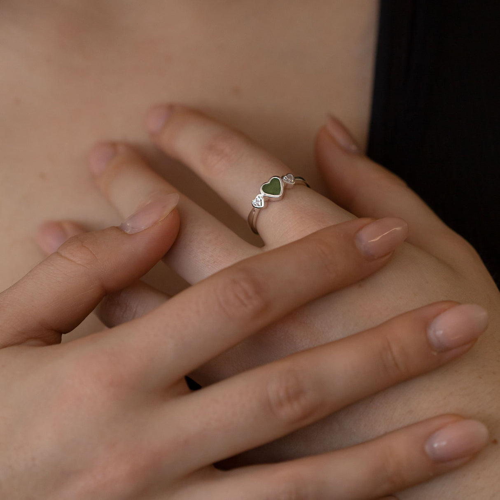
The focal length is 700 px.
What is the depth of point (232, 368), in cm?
18.5
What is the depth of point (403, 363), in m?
0.169
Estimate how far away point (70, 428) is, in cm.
16.1
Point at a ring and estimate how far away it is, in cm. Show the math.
Location: (272, 194)
Endpoints: (248, 217), (292, 175)
Span in the image = √((292 − 248)² + (217 − 175)²) = 61 px
True span ≈ 1.7 cm
Depth = focal length × true span / span in the image = 700 × 1.7 / 61 = 19.5 cm
